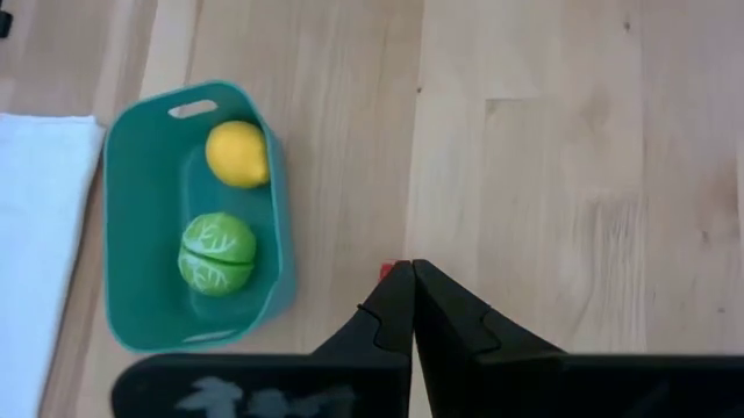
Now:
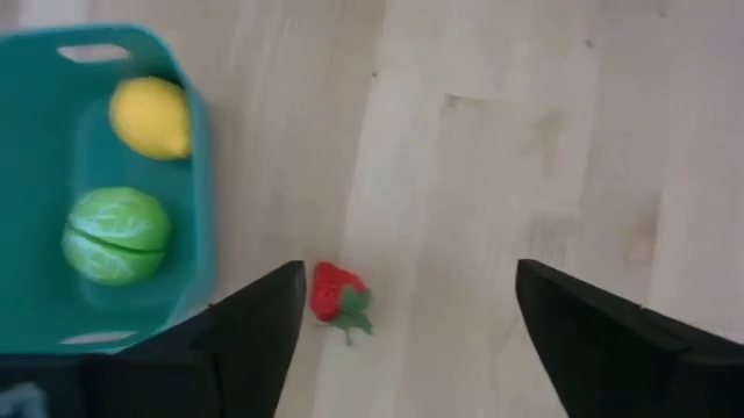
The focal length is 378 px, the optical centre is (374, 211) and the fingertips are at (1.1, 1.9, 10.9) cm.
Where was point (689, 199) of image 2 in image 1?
out of view
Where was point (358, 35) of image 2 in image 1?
[401, 58]
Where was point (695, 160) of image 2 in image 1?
out of view
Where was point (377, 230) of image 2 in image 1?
[435, 228]
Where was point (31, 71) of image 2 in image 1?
[149, 130]
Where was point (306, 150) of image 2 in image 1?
[364, 166]
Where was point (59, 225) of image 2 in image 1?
[176, 249]
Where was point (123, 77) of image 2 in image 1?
[214, 124]
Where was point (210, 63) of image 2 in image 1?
[279, 103]
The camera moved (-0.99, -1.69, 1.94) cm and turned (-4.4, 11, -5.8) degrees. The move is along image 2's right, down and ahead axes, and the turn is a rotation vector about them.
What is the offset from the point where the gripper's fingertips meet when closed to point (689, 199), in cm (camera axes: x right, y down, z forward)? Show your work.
In image 1: out of view, so can't triangulate
Depth by eye ≈ 23.0 cm
Right of the camera ≈ 19.5 cm
Down from the camera ≈ -0.8 cm
From the fingertips = (right, down, depth) − fingertips = (19.5, -0.8, 23.0) − (1.1, 1.9, 10.9) = (18.4, -2.7, 12.1) cm
Between the fingers? no
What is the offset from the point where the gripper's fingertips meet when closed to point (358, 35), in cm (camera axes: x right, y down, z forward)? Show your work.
In image 1: (401, 58)
Lens distortion: small
Corrected for the turn = (401, 58) rotated by (4.4, -11, 5.8) degrees = (345, 23)
Disparity in x = 345 − 358 = -13 px
Pixels from centre = 345 − 374 = -29 px
Depth = (focal length × move right − pixels from centre × move ahead) ÷ disparity = (378 × (-0.99) − (-29) × 1.94) ÷ (-13) = (-374.22 − (-56.26)) ÷ (-13) = -317.96 ÷ (-13) = 24.5 cm
Right of the camera = (x − centre x) × depth ÷ focal length = (358 − 374) × 24.5 ÷ 378 = -1.0 cm
Down from the camera = (y − centre y) × depth ÷ focal length = (35 − 211) × 24.5 ÷ 378 = -11.4 cm
From the fingertips = (right, down, depth) − fingertips = (-1.0, -11.4, 24.5) − (1.1, 1.9, 10.9) = (-2.1, -13.3, 13.6) cm
Between the fingers? no
